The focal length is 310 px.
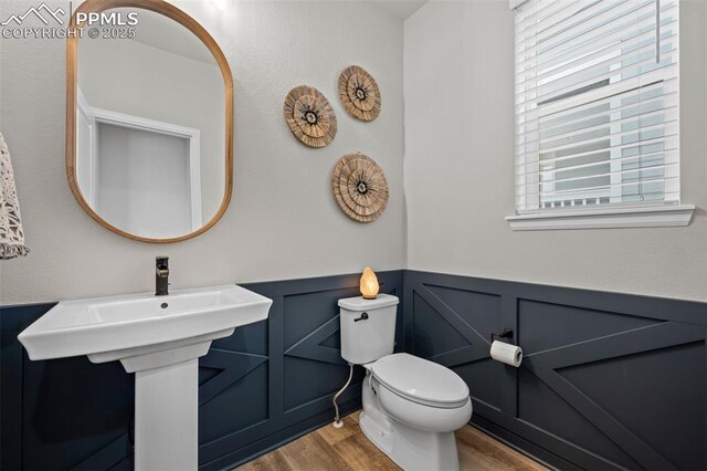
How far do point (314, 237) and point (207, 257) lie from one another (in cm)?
59

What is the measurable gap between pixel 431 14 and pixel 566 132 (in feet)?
4.06

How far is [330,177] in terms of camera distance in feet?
6.20

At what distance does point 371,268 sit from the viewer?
2078 mm

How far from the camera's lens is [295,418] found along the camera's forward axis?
1715mm

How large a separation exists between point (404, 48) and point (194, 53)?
149 cm

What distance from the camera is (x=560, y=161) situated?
1.53 meters

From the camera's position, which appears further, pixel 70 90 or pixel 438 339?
pixel 438 339

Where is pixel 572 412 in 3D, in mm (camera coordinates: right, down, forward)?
(1019, 824, 1435)

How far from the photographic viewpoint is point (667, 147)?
1.21 metres

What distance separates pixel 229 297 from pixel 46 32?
122cm

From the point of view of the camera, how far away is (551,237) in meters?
1.51

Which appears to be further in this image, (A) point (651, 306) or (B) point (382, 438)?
(B) point (382, 438)

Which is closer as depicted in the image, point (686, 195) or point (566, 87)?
point (686, 195)

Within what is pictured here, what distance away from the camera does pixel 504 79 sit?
5.57 ft

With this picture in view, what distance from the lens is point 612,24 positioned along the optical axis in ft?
4.41

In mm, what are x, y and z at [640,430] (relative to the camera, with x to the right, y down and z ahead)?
(1168, 794, 1258)

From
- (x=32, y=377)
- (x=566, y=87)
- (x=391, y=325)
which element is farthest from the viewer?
(x=391, y=325)

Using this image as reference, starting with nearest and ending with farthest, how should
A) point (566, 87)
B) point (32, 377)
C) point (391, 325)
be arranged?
1. point (32, 377)
2. point (566, 87)
3. point (391, 325)

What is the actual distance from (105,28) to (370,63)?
145 centimetres

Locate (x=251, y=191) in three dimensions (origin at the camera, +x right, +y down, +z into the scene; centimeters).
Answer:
(-53, -23, 160)

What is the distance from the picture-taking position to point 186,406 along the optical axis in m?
1.12

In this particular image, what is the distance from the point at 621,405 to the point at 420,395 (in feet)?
2.76
